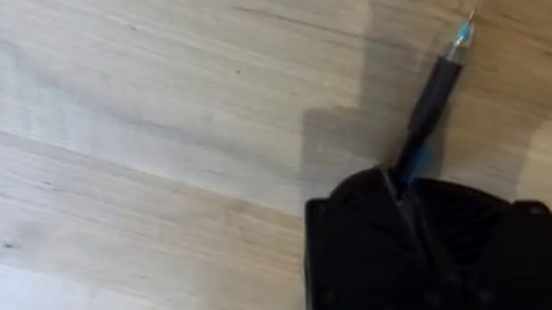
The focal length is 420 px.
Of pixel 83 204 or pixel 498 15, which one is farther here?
pixel 83 204

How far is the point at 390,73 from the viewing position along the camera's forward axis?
182 millimetres

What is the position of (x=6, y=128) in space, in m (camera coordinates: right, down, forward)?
(-0.129, -0.013, 0.210)

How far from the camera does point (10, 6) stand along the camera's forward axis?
7.23 inches

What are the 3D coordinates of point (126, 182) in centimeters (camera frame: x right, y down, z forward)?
(-7.6, 1.4, 21.8)

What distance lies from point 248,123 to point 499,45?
114 mm

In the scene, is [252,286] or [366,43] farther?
[252,286]

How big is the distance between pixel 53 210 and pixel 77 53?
3.50 inches

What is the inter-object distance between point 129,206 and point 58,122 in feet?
0.176

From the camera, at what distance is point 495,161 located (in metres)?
0.197

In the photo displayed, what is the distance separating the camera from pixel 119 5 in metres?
0.180

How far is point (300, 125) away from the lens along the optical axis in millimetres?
196

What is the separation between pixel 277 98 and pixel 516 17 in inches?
4.15

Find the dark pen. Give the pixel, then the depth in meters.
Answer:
(437,89), 0.175 meters

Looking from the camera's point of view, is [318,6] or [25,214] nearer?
[318,6]

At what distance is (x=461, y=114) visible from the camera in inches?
7.39

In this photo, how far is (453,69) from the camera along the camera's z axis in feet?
0.566

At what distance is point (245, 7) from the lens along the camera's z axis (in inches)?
6.92
